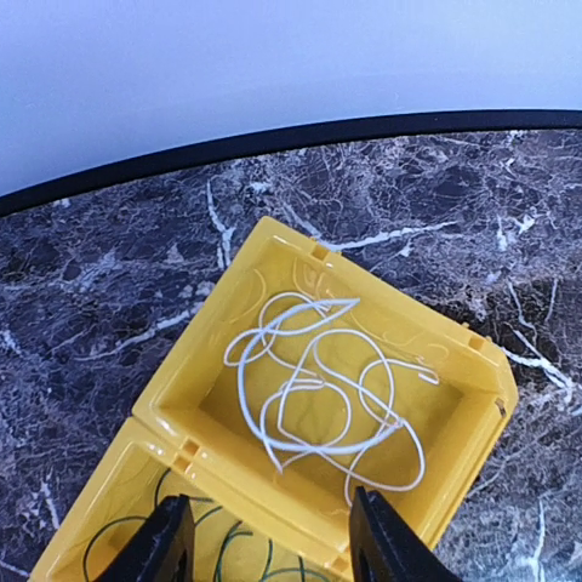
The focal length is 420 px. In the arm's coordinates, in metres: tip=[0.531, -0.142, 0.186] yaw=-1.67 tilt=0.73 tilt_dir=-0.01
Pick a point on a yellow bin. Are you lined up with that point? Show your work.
Yellow bin: pixel (244, 475)
Spot straight below the gripper: (292, 457)
Gap right in the image ≈ -0.019 m
Gap up in the image ≈ -0.002 m
Image right, in the arm's axes = (cos(yaw), sin(yaw)) = (cos(-1.67), sin(-1.67)) = (-0.099, -0.995)
Image up, in the arm's axes = (-sin(yaw), cos(yaw)) = (0.995, -0.099)
Move = gap right × image right + gap up × image up = -0.019 × (-0.099, -0.995) + (-0.002) × (0.995, -0.099) = (0.000, 0.019) m
Target = tip + move = (0.531, -0.142) + (0.000, 0.019) = (0.531, -0.123) m
Distance to move = √(0.000² + 0.019²) = 0.019 m
Lined up (within 0.02 m)? 0.019 < 0.02, so yes
